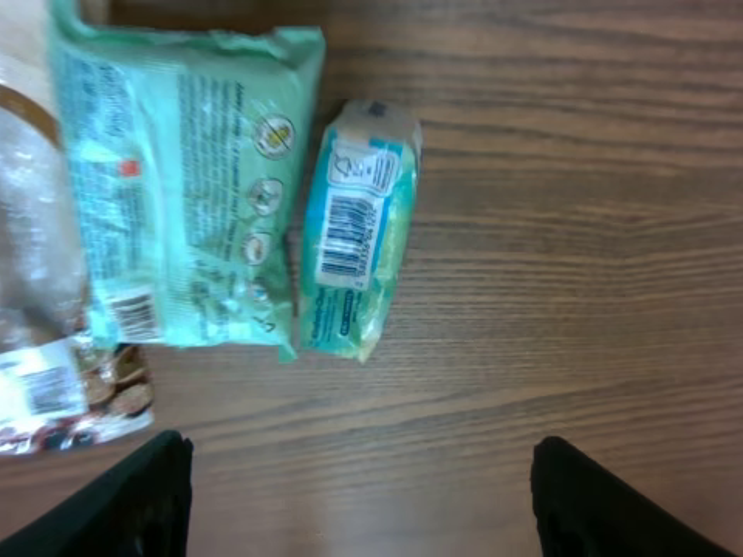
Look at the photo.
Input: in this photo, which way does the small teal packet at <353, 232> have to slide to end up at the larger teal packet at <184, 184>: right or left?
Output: left
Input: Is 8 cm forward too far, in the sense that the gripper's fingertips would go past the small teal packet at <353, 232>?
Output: yes
